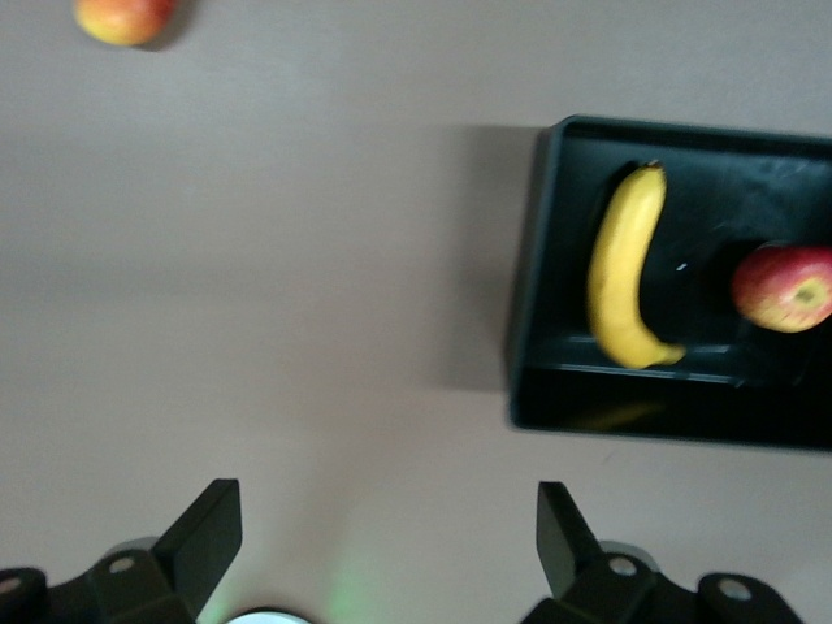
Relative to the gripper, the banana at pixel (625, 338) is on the right.
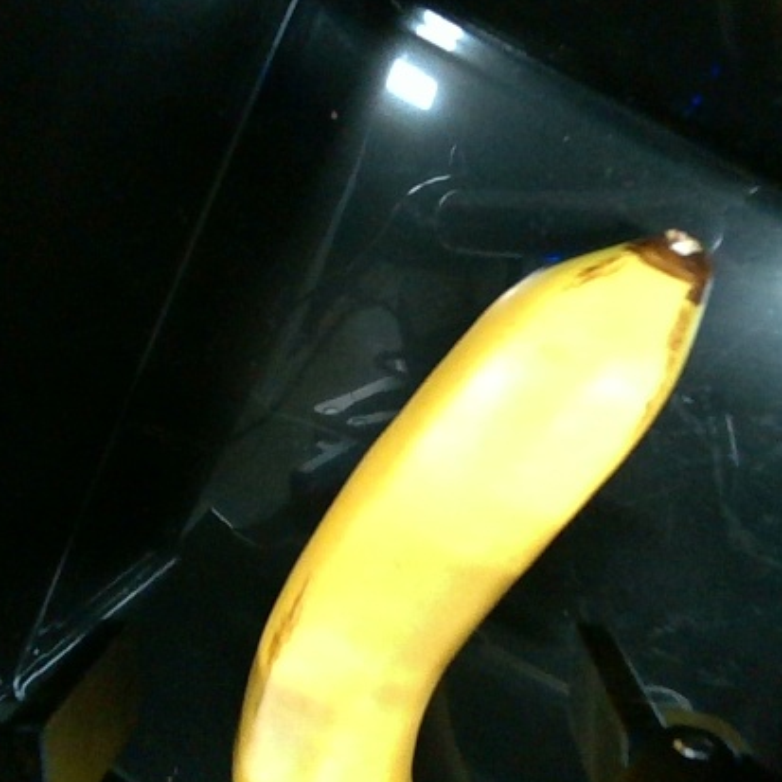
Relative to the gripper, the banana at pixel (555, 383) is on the right.
